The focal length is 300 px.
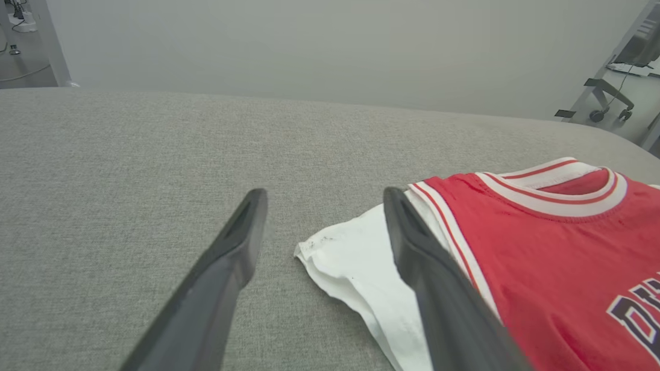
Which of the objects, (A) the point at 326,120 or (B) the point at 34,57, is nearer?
(A) the point at 326,120

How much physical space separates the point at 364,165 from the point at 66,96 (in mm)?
334

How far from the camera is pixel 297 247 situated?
0.194 metres

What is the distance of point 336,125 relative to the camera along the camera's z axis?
0.335m

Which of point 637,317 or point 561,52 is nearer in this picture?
point 637,317

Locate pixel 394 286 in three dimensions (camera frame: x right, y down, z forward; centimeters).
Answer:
(3.8, 6.0, 18.0)

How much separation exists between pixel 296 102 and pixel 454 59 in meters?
0.438

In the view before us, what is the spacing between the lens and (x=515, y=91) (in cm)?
72.6

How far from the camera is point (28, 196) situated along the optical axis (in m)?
0.186

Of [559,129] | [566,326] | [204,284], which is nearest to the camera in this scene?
[204,284]

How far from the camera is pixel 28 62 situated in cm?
102.9

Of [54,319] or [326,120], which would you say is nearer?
[54,319]

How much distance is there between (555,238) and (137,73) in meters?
0.674

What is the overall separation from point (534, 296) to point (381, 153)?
0.561 ft

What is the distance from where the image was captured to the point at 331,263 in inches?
7.29

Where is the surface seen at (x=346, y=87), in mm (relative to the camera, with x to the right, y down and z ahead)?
(36, -213, 634)

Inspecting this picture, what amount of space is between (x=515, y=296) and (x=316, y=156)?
0.605 ft

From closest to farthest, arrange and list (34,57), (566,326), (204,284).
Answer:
(204,284), (566,326), (34,57)

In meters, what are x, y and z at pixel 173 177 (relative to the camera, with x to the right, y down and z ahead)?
(-0.123, -0.006, 0.223)

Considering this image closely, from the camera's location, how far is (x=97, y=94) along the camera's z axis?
31.0 centimetres

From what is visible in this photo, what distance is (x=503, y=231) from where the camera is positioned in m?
0.237

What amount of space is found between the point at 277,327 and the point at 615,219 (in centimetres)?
27.7

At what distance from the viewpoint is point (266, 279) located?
0.178 metres
